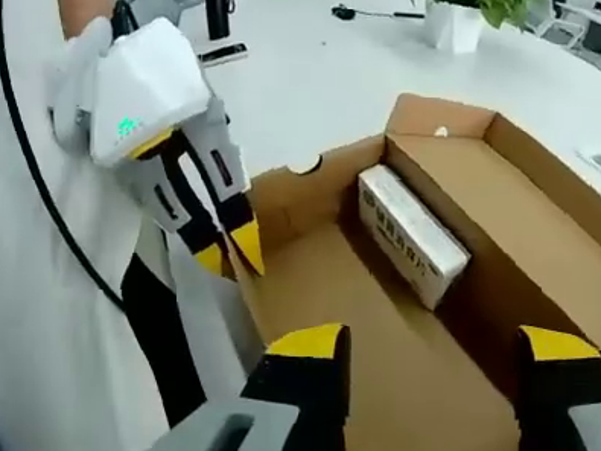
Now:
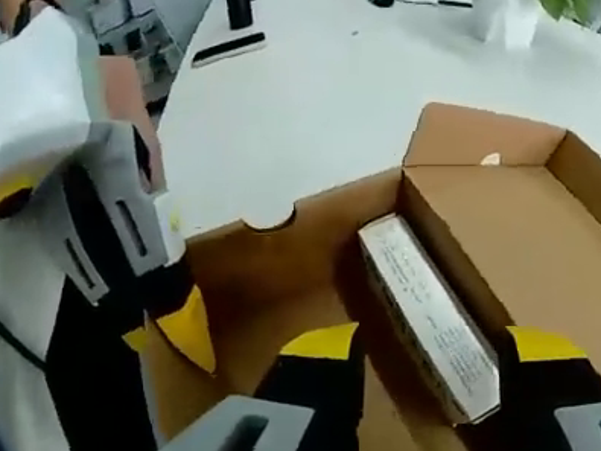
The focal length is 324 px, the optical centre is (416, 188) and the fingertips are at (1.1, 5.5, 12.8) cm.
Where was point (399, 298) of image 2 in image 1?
[392, 211]
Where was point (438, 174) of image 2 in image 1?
[410, 139]
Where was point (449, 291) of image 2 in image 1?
[425, 209]
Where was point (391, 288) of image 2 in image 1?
[386, 206]
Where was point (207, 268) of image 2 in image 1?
[257, 199]
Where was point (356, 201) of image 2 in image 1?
[358, 155]
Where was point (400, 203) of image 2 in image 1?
[385, 157]
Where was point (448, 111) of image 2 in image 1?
[415, 99]
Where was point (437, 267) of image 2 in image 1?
[415, 195]
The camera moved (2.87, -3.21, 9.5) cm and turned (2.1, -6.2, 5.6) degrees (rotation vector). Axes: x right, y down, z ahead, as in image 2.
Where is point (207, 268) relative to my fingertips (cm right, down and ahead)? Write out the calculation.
Same point in image 1: (257, 199)
Lens distortion: too large to triangulate
Depth by eye: about 14.4 cm
Right of the camera: about -11.3 cm
Down from the camera: about 4.3 cm
Offset = (right, down, depth) - fingertips = (-11.3, 4.3, 14.4) - (1.1, 5.5, 12.8) = (-12.4, -1.2, 1.6) cm
If I closed now, would that point be between the fingertips? no
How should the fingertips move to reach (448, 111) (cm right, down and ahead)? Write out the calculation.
Same point in image 1: (415, 99)
Lens distortion: too large to triangulate
Depth by eye: about 17.5 cm
Right of the camera = (x - centre x) * depth / focal length = (448 - 416) * 17.5 / 324 = 1.7 cm
Down from the camera = (y - centre y) * depth / focal length = (111 - 188) * 17.5 / 324 = -4.2 cm
Offset = (right, down, depth) - fingertips = (1.7, -4.2, 17.5) - (1.1, 5.5, 12.8) = (0.6, -9.7, 4.7) cm
If I closed now, would that point be between the fingertips? no
